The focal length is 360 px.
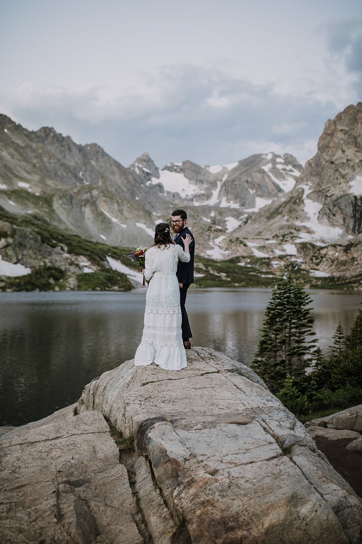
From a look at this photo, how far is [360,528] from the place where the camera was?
600cm

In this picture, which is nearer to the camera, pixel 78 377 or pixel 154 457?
pixel 154 457

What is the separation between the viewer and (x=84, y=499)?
6.78 m

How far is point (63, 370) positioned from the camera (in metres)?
34.6

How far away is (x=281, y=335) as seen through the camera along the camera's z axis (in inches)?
1437

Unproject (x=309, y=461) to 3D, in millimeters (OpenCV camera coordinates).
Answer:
(2506, 3694, 6941)

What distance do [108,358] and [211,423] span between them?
1288 inches

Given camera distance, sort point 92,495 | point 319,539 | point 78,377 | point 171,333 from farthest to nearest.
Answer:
point 78,377 > point 171,333 > point 92,495 > point 319,539

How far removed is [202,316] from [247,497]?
69.0m

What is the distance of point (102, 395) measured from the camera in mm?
11961

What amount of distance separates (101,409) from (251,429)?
5.42 metres

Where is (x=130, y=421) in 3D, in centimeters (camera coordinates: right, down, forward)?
(-123, 359, 856)

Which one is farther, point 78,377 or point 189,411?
point 78,377

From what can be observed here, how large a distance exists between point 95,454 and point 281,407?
474cm

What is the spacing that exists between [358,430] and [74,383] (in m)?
23.7

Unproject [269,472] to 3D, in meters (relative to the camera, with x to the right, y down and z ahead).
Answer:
(1.63, 3.66, 6.51)

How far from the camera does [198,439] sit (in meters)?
7.33

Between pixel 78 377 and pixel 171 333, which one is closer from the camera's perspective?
pixel 171 333

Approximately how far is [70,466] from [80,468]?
0.74 ft

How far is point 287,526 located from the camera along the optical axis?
576 centimetres

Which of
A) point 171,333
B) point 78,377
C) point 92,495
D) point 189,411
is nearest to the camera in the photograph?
point 92,495

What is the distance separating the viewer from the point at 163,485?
21.9 feet

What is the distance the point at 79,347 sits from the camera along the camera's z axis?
44188 mm
